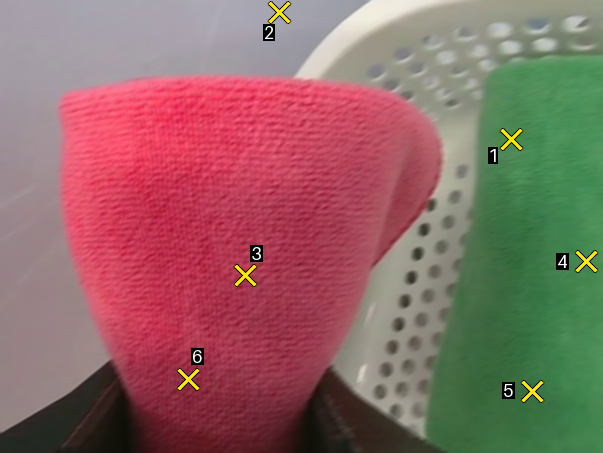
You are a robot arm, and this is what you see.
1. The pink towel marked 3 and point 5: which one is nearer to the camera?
pink towel marked 3
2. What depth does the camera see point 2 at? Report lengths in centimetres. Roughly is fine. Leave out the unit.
23
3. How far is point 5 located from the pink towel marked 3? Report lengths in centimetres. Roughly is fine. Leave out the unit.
13
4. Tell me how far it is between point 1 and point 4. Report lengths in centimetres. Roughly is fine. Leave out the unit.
5
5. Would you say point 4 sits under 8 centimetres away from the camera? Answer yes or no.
No
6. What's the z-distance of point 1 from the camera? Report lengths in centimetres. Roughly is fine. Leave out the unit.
19
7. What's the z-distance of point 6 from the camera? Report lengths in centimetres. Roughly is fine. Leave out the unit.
9
